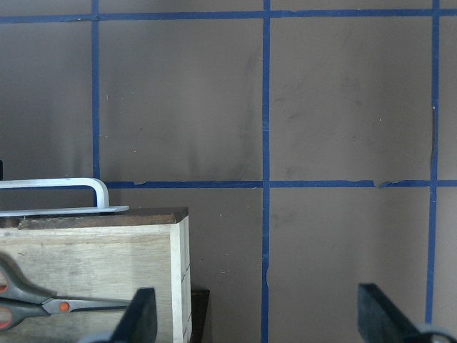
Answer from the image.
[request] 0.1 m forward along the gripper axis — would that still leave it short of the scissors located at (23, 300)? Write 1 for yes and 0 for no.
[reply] 1
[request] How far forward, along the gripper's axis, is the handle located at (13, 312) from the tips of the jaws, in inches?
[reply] Around 7.2 in
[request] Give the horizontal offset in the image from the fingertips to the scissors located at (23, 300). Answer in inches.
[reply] Left 9.4 in
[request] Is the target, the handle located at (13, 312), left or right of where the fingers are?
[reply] Left
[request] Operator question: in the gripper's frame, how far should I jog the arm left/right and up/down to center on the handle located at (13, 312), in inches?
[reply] Left 9.8 in, down 4.5 in
